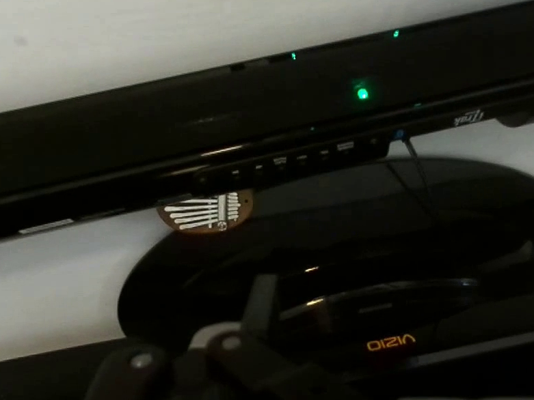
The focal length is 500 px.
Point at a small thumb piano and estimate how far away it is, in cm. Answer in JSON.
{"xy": [202, 213], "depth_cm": 36.0}
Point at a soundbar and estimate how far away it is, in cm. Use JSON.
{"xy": [100, 140], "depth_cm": 29.3}
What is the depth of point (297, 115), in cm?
29.4
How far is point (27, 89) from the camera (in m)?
0.329
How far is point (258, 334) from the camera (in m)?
0.125
